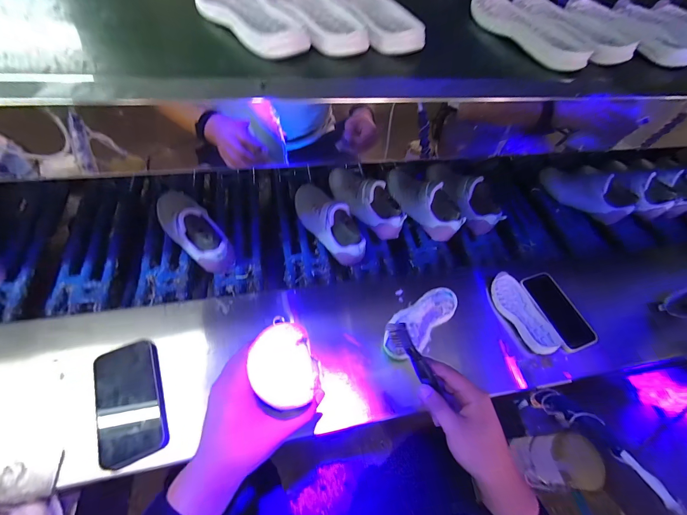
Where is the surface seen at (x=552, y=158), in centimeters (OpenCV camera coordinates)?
(67.1, -31.6, 96.5)

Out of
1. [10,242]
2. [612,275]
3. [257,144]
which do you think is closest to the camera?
[257,144]

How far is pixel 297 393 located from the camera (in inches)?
11.39

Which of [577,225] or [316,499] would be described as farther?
[316,499]

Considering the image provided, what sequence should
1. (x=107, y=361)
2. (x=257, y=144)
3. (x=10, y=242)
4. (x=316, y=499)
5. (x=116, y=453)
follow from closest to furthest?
1. (x=116, y=453)
2. (x=107, y=361)
3. (x=257, y=144)
4. (x=10, y=242)
5. (x=316, y=499)

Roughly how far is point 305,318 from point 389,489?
37.7cm

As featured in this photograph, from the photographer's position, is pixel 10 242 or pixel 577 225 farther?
pixel 577 225

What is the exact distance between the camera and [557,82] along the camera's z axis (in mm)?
447

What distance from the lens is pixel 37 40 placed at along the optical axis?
13.21 inches

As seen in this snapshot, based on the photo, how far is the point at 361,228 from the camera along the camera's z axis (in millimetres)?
704

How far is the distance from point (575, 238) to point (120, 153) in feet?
4.076

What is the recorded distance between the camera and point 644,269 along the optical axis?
0.766m

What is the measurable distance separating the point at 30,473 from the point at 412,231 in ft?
2.467

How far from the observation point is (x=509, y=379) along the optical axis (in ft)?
2.301

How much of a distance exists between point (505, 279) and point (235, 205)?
62.5cm

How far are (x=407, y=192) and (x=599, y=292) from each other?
63.8 cm

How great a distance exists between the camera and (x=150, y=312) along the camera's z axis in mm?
526

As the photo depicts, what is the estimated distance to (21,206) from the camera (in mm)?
660

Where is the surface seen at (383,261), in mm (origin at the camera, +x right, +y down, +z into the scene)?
(89, 9, 673)

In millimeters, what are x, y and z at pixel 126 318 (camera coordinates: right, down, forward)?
(-370, 104, 514)

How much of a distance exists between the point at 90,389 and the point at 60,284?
0.252m

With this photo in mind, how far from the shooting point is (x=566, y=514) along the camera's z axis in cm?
72.2

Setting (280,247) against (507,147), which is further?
(507,147)
